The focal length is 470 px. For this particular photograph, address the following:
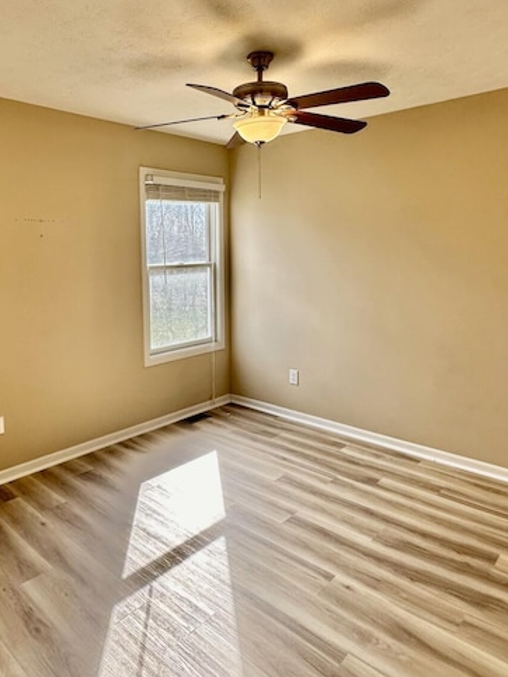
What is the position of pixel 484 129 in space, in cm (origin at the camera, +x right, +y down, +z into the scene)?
(143, -134, 311)

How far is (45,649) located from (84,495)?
3.73 ft

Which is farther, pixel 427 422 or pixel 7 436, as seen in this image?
pixel 427 422

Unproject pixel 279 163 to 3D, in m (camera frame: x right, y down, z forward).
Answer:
(0.20, -1.52, 3.98)

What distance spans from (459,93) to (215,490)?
295 centimetres

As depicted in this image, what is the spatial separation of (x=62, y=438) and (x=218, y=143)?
2884 mm

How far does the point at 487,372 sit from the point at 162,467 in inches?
88.6

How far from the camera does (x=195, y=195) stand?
4.04 metres

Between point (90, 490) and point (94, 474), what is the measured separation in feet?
0.75

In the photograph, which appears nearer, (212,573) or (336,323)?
(212,573)

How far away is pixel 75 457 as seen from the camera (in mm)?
3386

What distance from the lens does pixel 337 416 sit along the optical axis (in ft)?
13.3

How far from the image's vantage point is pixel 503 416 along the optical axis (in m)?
3.36

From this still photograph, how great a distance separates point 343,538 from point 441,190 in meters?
2.29

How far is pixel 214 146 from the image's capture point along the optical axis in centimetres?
417

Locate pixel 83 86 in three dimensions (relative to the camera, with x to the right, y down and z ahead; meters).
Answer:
(-1.02, -1.51, 2.55)

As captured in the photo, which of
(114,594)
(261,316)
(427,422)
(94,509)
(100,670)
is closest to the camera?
(100,670)

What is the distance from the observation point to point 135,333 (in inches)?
148

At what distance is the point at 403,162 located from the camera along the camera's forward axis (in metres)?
3.42

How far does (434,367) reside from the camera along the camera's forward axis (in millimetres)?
3549

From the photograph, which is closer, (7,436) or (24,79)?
(24,79)

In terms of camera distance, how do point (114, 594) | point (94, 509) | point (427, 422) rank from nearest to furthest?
point (114, 594) → point (94, 509) → point (427, 422)

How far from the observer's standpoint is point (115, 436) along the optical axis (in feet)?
12.2
